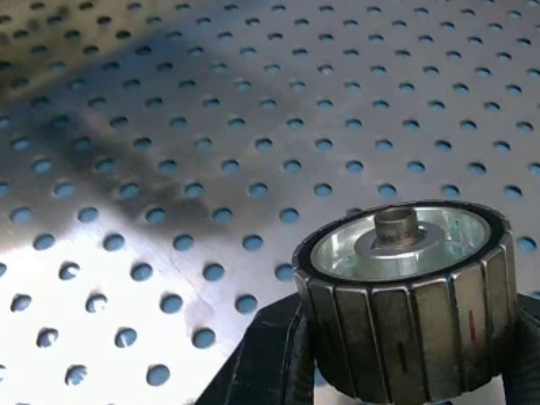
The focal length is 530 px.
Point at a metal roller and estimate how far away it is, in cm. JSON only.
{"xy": [406, 285], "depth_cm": 7.6}
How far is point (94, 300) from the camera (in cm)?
14.9
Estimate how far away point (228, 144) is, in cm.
18.5
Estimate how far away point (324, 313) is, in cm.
8.4
